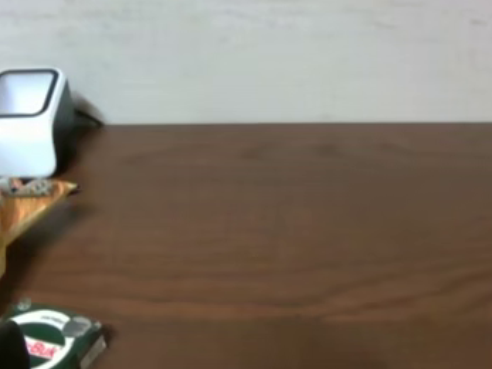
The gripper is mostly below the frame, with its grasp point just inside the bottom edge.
How big is the sideways gap from the hand to the green packet @ (64, 337), and which way?

0.115 metres to the left

By how much should the gripper move forward to bring its tips level with the green packet @ (64, 337)?

0.142 metres

